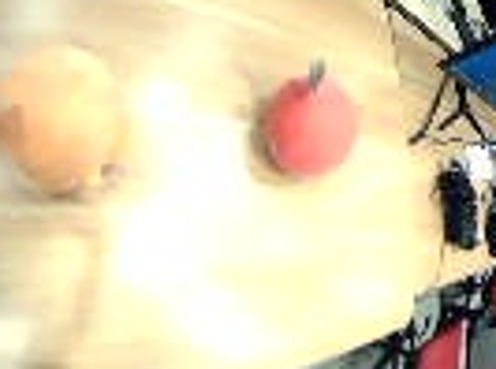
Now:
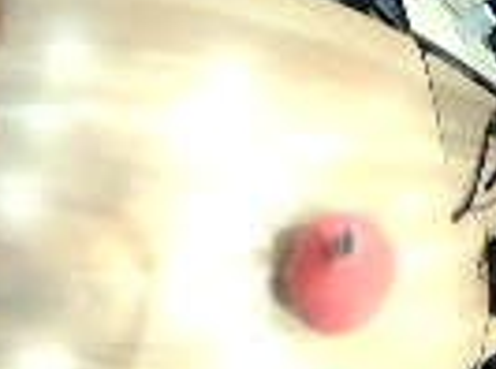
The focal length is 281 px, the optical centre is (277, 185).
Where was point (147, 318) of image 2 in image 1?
[139, 151]
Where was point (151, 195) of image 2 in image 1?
[154, 52]
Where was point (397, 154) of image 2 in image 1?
[358, 69]
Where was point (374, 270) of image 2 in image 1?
[340, 112]
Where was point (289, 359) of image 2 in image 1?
[264, 213]
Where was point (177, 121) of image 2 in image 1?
[180, 4]
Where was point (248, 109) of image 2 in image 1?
[237, 7]
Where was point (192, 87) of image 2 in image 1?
out of view
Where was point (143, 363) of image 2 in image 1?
[130, 195]
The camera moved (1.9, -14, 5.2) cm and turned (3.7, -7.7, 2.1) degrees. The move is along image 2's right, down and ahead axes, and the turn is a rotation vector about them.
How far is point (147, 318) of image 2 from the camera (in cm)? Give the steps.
Same point in image 1: (139, 151)
Lens distortion: too large to triangulate
Depth ≈ 24.0 cm
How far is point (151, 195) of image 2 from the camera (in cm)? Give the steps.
Same point in image 1: (154, 52)
Lens distortion: too large to triangulate
Depth ≈ 26.5 cm
